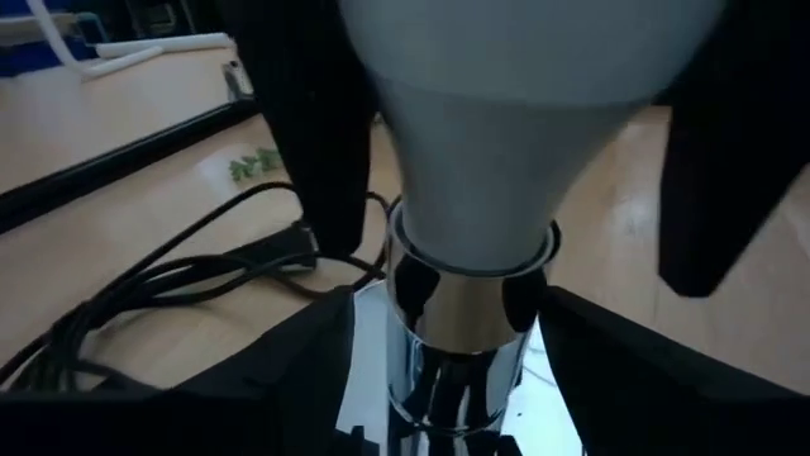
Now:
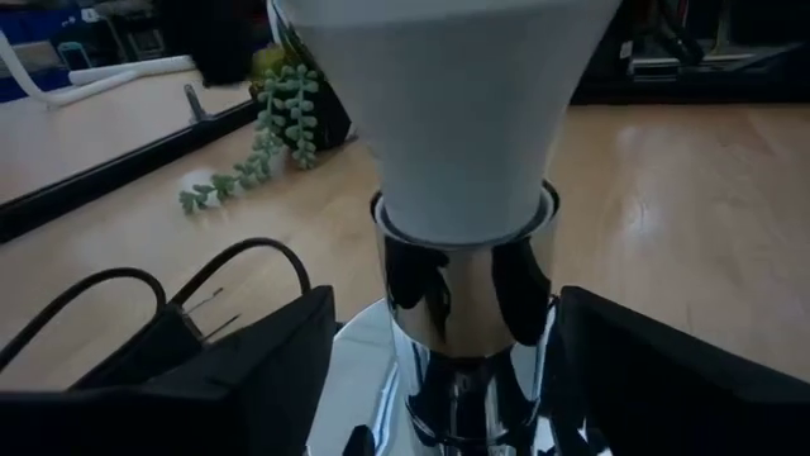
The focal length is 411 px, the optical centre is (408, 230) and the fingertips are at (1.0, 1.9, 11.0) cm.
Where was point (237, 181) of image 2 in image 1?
[278, 154]
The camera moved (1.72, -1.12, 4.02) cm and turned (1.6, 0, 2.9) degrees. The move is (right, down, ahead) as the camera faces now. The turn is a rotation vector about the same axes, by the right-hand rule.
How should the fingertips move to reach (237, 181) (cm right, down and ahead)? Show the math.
Same point in image 1: (278, 154)
Lens distortion: small
Corrected for the turn = (278, 154) rotated by (-1.6, 0, -2.9) degrees = (275, 172)
Parallax in x = 275 - 237 = 38 px
Pixels from centre = 275 - 408 = -133 px
Depth = (focal length * move right - pixels from centre * move ahead) / parallax = (411 * 1.72 - (-133) * 4.02) / 38 = (706.92 - (-534.66)) / 38 = 1241.58 / 38 = 32.7 cm
Right of the camera = (x - centre x) * depth / focal length = (237 - 408) * 32.7 / 411 = -13.6 cm
Down from the camera = (y - centre y) * depth / focal length = (181 - 230) * 32.7 / 411 = -3.9 cm
Offset = (right, down, depth) - fingertips = (-13.6, -3.9, 32.7) - (1.0, 1.9, 11.0) = (-14.6, -5.8, 21.7) cm
Between the fingers? no
